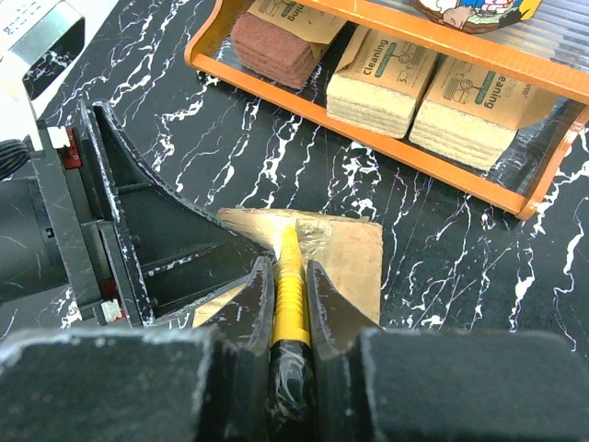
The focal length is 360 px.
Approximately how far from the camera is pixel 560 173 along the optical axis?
0.412m

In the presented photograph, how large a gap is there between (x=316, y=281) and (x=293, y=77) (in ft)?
1.301

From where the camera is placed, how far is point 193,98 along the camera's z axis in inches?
20.72

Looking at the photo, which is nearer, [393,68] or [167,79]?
[393,68]

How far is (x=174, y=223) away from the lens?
0.175 metres

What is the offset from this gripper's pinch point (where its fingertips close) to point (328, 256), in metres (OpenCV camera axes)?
(0.019, -0.002, 0.053)

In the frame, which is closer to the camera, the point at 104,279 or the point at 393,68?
the point at 104,279

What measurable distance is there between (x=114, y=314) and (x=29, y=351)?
138 mm

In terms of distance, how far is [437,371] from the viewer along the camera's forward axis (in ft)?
0.105

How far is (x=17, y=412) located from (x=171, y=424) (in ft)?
0.041

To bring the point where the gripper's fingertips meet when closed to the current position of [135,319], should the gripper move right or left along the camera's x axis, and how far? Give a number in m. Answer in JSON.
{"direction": "left", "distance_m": 0.067}

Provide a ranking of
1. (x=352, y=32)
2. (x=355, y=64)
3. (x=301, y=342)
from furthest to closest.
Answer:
(x=352, y=32) → (x=355, y=64) → (x=301, y=342)

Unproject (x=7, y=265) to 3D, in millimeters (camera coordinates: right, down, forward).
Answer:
(-123, 17, 151)

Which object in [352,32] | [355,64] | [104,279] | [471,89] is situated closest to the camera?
[104,279]

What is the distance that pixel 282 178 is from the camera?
465 mm

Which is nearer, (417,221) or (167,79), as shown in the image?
(417,221)

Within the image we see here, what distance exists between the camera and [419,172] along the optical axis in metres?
0.438

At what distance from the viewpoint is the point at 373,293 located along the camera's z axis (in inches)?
7.76

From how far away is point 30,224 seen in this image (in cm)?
15.4

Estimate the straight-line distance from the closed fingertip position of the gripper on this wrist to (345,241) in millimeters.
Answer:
63

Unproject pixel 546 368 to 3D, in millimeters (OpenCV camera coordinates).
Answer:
(22, 13, 32)

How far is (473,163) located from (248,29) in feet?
1.037

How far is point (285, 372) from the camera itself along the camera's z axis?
0.276 ft

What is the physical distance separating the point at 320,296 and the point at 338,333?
0.027 meters

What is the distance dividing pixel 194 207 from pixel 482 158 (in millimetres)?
333

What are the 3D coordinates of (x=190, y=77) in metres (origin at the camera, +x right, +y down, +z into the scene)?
(-0.163, -0.221, 0.540)

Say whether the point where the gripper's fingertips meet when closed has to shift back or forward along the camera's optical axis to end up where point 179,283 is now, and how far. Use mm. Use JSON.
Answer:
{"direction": "forward", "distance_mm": 26}
